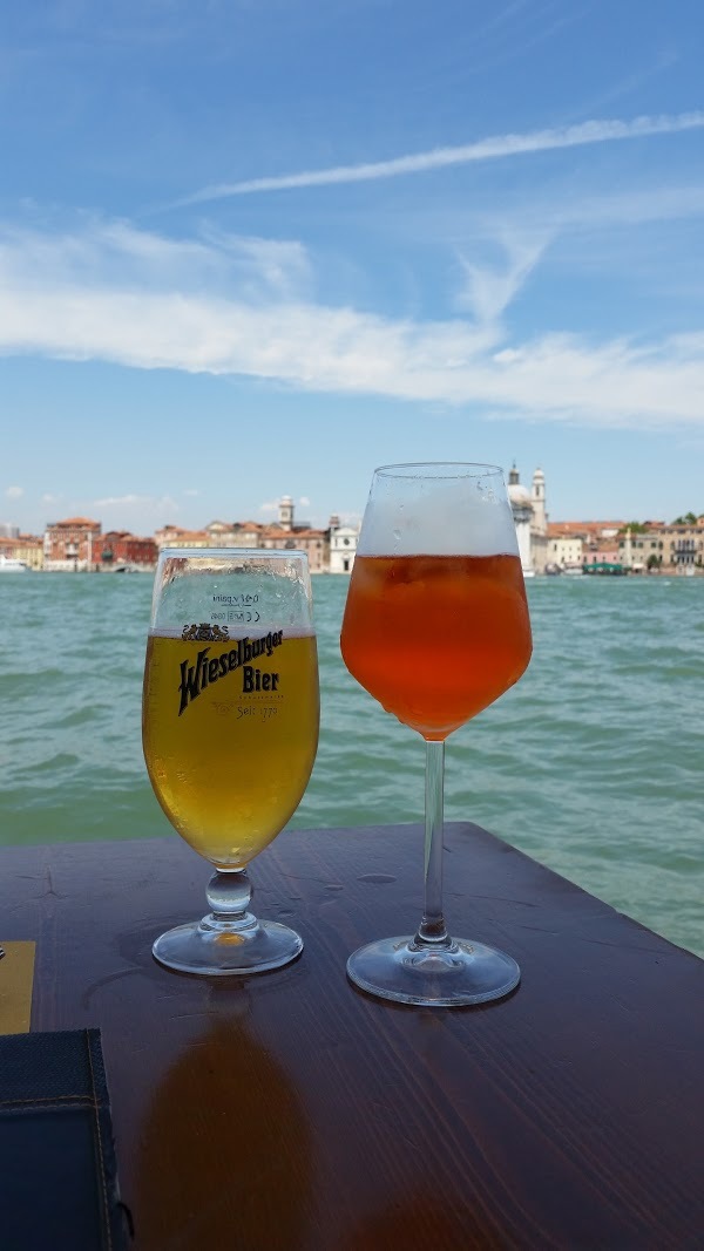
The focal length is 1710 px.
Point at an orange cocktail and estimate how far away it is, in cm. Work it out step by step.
Pixel: (437, 634)
Edges: (340, 645), (529, 624)
Apparent size = √((529 - 340)² + (645 - 624)²) = 190 px
Physical size ≈ 8.2 cm
Distance = focal length × physical size / apparent size = 1710 × 8.2 / 190 = 73.8 cm
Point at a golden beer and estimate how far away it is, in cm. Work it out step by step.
Pixel: (230, 739)
Edges: (223, 869), (236, 640)
Apparent size = √((236 - 223)² + (869 - 640)²) = 229 px
Physical size ≈ 9.8 cm
Distance = focal length × physical size / apparent size = 1710 × 9.8 / 229 = 73.2 cm
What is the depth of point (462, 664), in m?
0.740
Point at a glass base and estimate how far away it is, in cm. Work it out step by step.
Pixel: (433, 972)
Edges: (347, 967), (520, 977)
Apparent size = √((520 - 347)² + (977 - 967)²) = 173 px
Physical size ≈ 7.1 cm
Distance = focal length × physical size / apparent size = 1710 × 7.1 / 173 = 70.2 cm
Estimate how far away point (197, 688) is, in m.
0.726
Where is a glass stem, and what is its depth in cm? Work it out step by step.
Pixel: (432, 851)
Edges: (434, 743), (434, 946)
Apparent size = 946 - 743 = 203 px
Physical size ≈ 8.6 cm
Distance = focal length × physical size / apparent size = 1710 × 8.6 / 203 = 72.4 cm
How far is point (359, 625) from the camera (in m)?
0.754
